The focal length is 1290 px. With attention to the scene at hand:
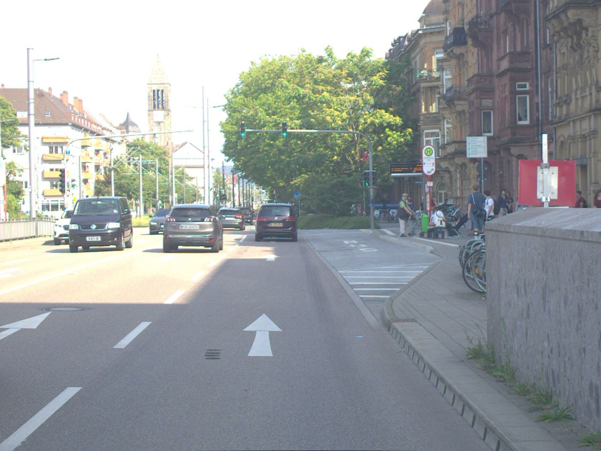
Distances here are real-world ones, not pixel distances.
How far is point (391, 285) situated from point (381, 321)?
6778 millimetres

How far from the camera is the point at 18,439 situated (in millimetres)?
8541

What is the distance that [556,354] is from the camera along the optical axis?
30.0 ft

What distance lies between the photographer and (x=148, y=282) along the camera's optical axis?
2510 centimetres

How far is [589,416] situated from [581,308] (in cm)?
69

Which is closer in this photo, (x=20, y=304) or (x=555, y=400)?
(x=555, y=400)

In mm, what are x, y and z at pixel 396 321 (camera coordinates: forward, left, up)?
(16561, -1235, -1223)

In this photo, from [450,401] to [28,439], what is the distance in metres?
3.51

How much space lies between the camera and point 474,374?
36.3 ft

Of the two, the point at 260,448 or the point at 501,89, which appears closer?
the point at 260,448

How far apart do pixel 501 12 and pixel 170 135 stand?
21552 mm

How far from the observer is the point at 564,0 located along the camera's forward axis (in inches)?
2142

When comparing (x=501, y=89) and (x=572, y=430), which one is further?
(x=501, y=89)

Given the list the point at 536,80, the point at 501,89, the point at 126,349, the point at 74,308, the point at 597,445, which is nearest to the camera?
the point at 597,445

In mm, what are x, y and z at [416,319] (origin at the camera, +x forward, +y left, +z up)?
(16550, -1494, -1194)

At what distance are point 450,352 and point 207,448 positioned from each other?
4999mm

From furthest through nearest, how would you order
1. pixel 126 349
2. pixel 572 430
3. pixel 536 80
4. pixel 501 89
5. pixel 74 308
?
1. pixel 501 89
2. pixel 536 80
3. pixel 74 308
4. pixel 126 349
5. pixel 572 430

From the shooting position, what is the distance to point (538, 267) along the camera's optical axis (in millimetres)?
9702

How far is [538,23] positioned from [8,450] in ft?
196

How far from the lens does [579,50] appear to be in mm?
57397

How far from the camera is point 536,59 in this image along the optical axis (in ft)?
209

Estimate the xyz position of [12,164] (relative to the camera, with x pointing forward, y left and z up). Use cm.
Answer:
(5473, 1226, 256)

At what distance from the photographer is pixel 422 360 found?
12956 mm
